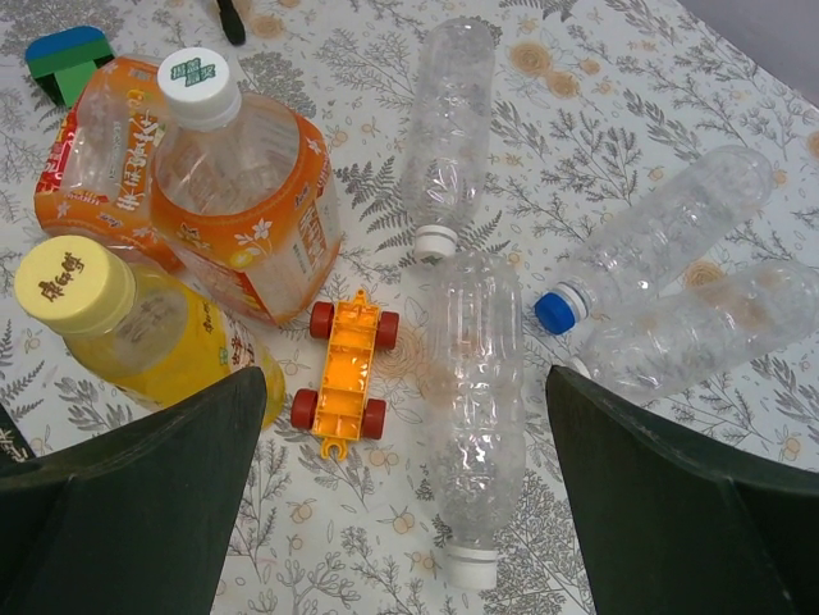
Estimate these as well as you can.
1. Which direction word would guide someone correctly about where the white cap at <202, 96> is relative to the yellow cap at <74, 287>, left or right?
right
2. If a finger tracing straight across the picture must touch the white cap at <202, 96> before the yellow cap at <74, 287>, does it start from the left or right?
right
3. If each object's y is its pixel distance from the top edge of the image, which is farther from zero, the white cap at <202, 96> or the yellow cap at <74, 287>?
the yellow cap
4. If the gripper was sweeping leftward in the camera view to line up with the yellow bottle at <129, 320> and stopped now, which describes its error, stopped short or overshot?
stopped short
